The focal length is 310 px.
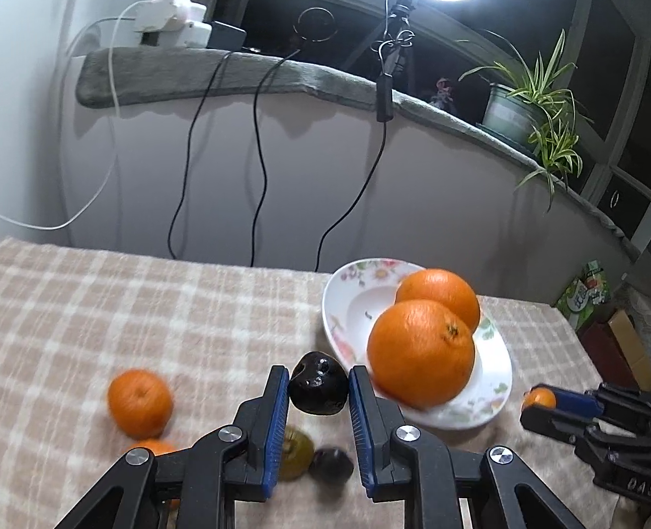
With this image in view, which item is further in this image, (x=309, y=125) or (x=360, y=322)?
(x=309, y=125)

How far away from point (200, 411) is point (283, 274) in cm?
16.0

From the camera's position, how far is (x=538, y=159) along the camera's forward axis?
48.0 centimetres

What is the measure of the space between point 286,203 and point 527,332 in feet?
1.276

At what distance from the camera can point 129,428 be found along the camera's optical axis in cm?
12.3

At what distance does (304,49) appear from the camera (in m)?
0.965

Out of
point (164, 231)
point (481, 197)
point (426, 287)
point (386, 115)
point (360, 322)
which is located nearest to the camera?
point (426, 287)

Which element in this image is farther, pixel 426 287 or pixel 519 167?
pixel 519 167

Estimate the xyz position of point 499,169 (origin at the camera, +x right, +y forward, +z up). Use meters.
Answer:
(0.304, 0.462, 0.173)

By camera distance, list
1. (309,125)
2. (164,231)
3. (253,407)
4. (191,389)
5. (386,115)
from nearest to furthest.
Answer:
1. (253,407)
2. (191,389)
3. (386,115)
4. (309,125)
5. (164,231)

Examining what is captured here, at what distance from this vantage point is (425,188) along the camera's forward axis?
470 millimetres

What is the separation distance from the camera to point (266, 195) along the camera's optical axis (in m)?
0.436

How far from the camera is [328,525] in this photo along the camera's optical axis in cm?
12.4

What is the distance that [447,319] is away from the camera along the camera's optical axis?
0.596 feet

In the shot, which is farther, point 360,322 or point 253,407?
point 360,322

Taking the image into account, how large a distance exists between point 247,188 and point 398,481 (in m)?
0.419

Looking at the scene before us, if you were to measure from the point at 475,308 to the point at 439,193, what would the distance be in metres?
0.292

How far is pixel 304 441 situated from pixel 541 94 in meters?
0.649

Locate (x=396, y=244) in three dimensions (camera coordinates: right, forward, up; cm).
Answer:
(12.3, 52.7, 3.6)

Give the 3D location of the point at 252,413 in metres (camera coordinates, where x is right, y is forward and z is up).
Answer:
(-0.023, 0.086, -0.046)

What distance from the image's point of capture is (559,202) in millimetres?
523

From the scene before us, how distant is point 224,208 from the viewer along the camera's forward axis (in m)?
0.436

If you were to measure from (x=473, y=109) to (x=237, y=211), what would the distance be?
109.6 centimetres
